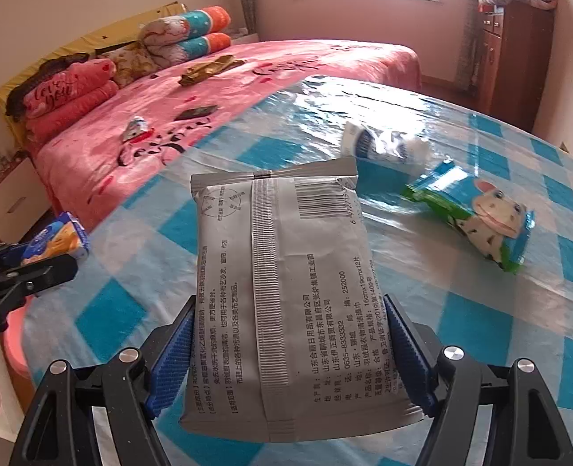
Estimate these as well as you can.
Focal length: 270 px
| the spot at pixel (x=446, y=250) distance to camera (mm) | 177 |
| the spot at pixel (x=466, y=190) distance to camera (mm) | 178 |
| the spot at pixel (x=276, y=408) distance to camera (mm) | 83 |
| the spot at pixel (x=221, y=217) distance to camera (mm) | 124 |
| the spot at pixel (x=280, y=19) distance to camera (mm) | 2303 |
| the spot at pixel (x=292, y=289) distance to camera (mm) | 103 |
